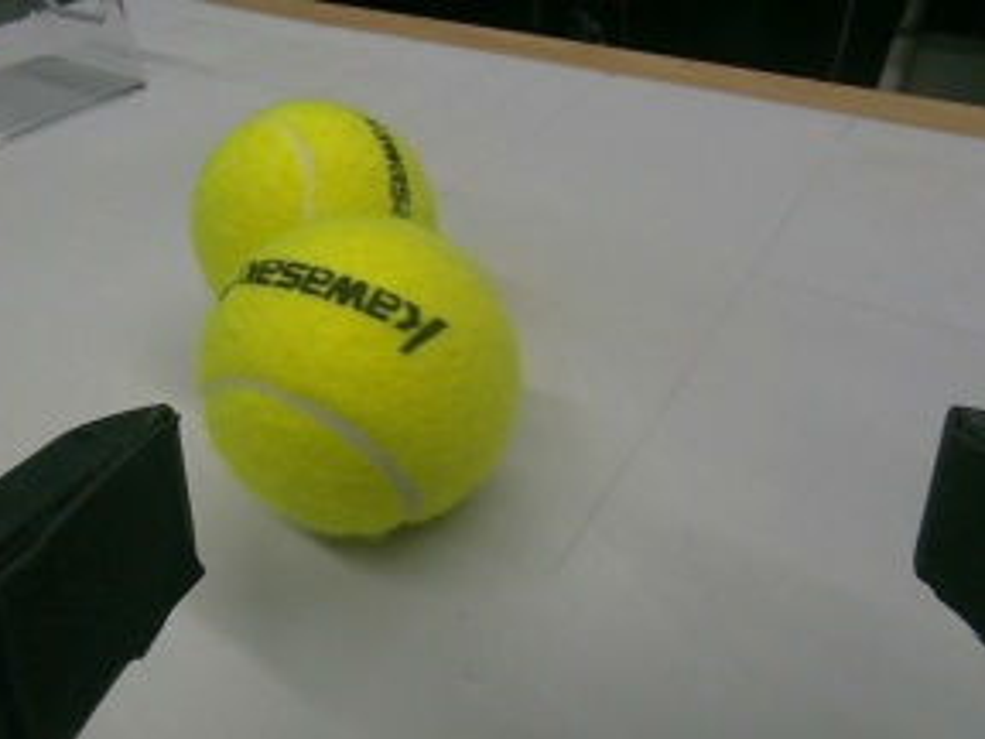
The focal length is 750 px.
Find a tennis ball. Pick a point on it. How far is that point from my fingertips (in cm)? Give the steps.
Where the fingertips would meet: at (549, 453), depth ≈ 11.2 cm
Tennis ball: at (357, 343), depth ≈ 12.6 cm
Forward = object depth - fingertip depth = 12.6 - 11.2 = 1.4 cm
Right of the fingertips ≈ -3.1 cm
Down from the fingertips ≈ -1.8 cm
Distance = sqrt(forward^2 + right^2 + down^2) = sqrt(1.4^2 + (-3.1)^2 + (-1.8)^2) = 3.8 cm
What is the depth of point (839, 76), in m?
1.392
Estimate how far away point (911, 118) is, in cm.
35.1
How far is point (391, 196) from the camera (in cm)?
18.1
